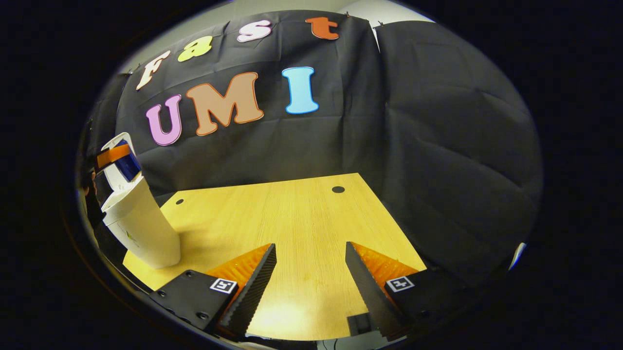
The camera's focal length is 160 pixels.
(1) Need to know if the table at pixel (x=292, y=213) is further from the camera than pixel (x=397, y=162). Yes or no?
Solution: No.
(2) How much distance separates the camera from pixel (x=229, y=213)? A rough figure will do.
Solution: ~58 cm.
(3) Measure the table at pixel (x=292, y=213) to pixel (x=265, y=182), straight line. A rough figure will do.
Solution: ~40 cm.
